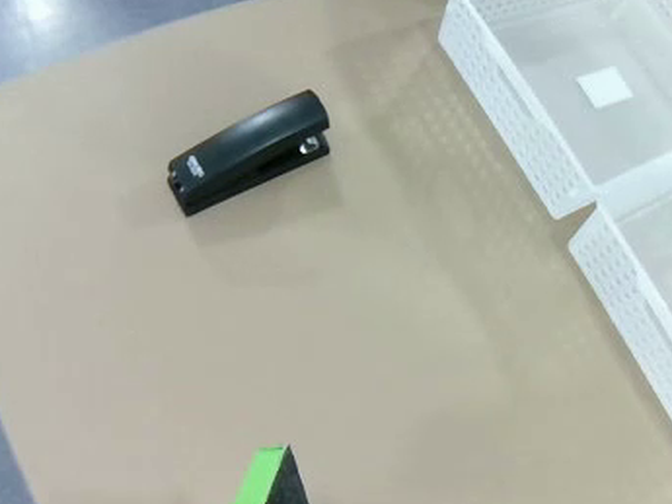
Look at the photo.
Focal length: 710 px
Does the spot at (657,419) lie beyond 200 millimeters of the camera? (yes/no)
Yes.
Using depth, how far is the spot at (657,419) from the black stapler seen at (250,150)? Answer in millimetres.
Roughly 364 millimeters.
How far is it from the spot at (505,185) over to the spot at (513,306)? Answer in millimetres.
Roughly 102 millimeters.
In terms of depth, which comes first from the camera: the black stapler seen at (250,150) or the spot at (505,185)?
The black stapler seen at (250,150).
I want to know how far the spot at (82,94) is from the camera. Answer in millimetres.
Roughly 517 millimeters.
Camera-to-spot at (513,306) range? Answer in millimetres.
Roughly 512 millimeters.
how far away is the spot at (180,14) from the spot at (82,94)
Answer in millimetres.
Roughly 1260 millimeters.
